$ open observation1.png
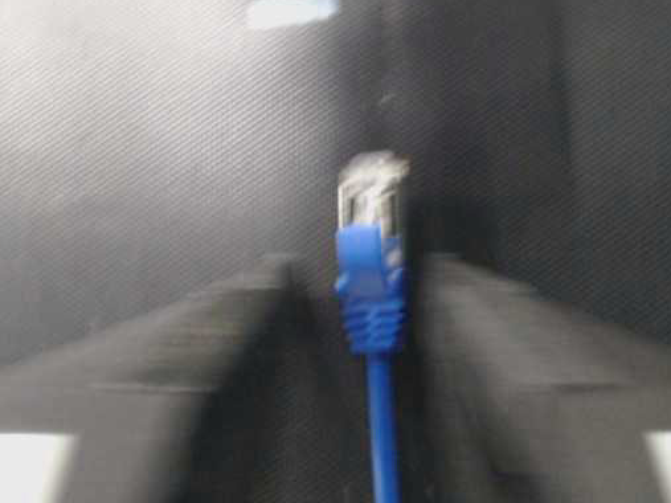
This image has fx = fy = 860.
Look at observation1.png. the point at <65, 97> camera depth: 18.7 centimetres.
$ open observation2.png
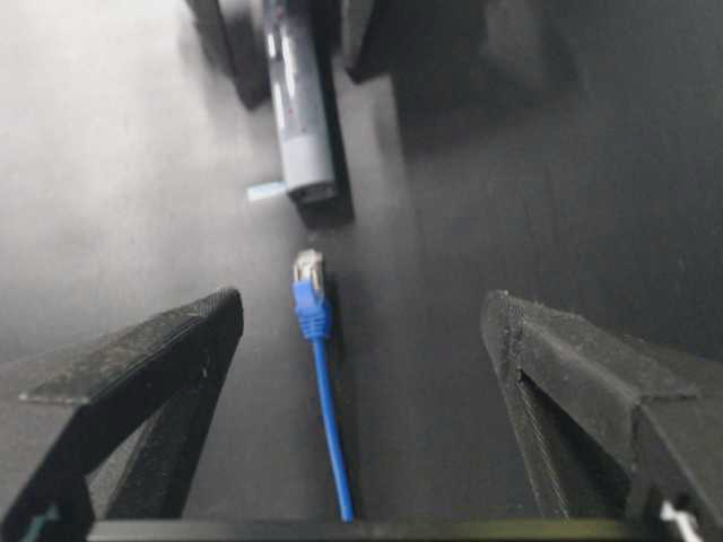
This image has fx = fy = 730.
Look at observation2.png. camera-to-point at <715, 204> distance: 30.5 centimetres.
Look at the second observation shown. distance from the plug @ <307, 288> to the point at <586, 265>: 11.6 centimetres.
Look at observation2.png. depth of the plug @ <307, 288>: 29.7 centimetres.
